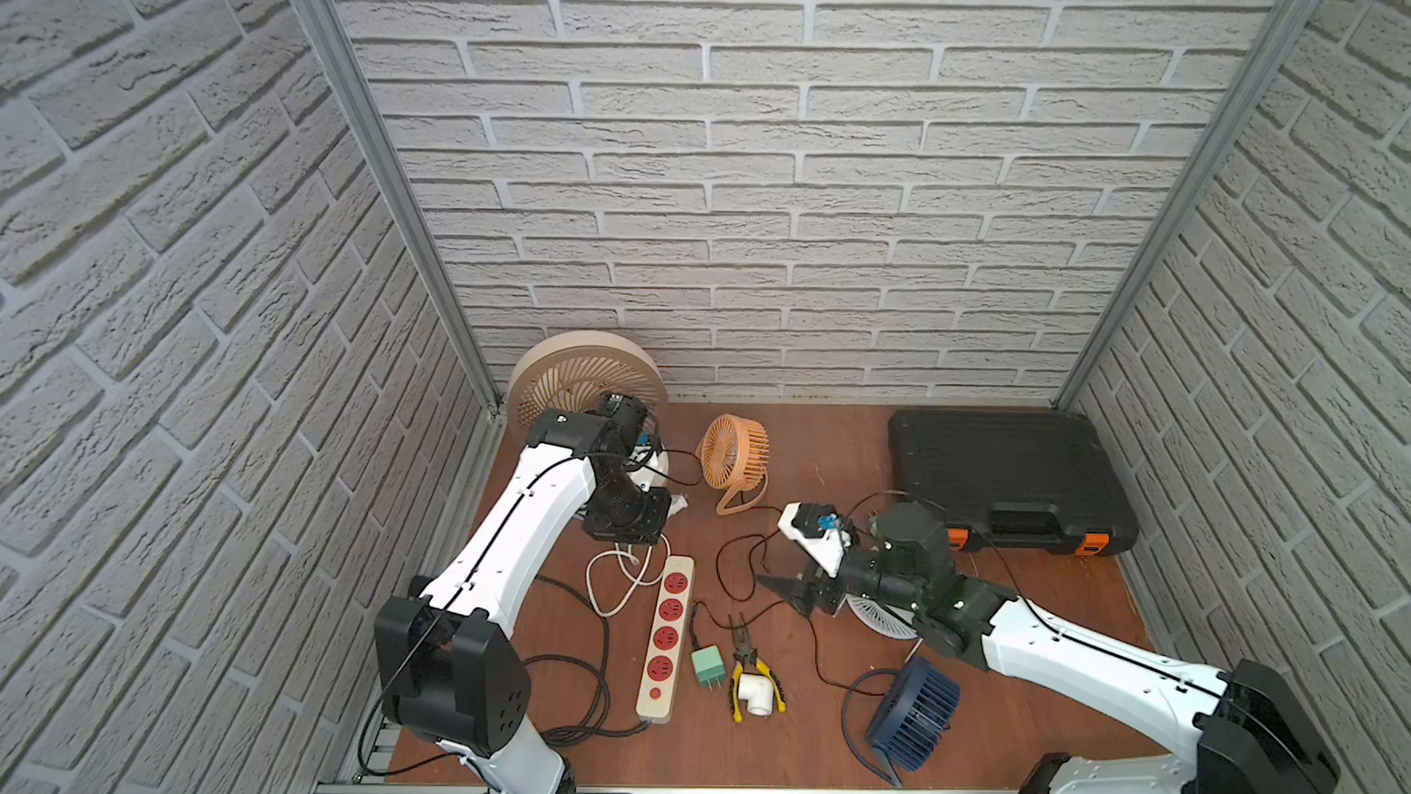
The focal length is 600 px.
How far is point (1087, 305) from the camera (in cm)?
108.5
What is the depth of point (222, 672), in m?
0.632
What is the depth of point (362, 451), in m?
0.857
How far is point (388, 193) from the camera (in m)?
0.897
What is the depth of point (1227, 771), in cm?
41.1
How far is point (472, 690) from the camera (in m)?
0.439
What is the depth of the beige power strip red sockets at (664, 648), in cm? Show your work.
Real span ~ 22.4 cm
Endpoints: (652, 724), (676, 571)
Apparent span = sqrt((676 - 652)**2 + (724 - 571)**2) = 155 px
Depth = focal length * real span / apparent span = 600 * 22.4 / 155 = 86.7 cm
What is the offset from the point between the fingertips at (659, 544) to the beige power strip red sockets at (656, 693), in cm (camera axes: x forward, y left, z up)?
1.3, 0.5, -20.9
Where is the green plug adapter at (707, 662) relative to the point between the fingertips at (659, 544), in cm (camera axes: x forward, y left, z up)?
5.0, -6.2, -17.8
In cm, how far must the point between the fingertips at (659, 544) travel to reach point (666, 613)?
14.6
